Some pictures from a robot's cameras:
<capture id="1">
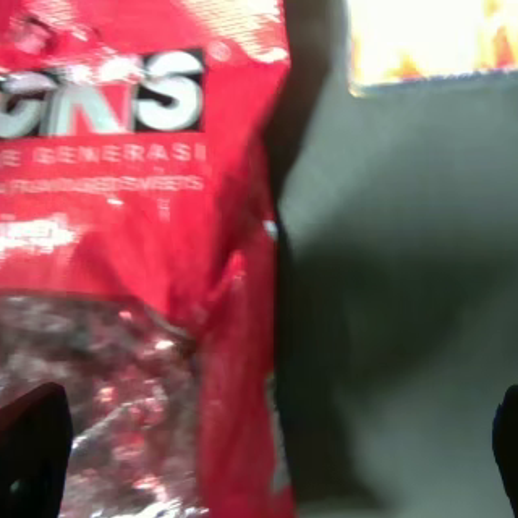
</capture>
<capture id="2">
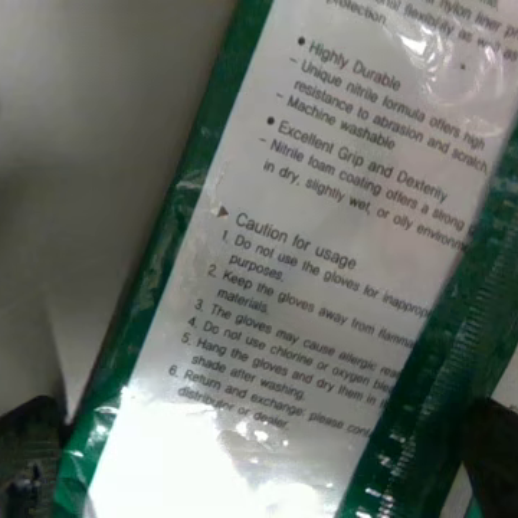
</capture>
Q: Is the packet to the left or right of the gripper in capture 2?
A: Right
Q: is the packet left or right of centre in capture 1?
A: Right
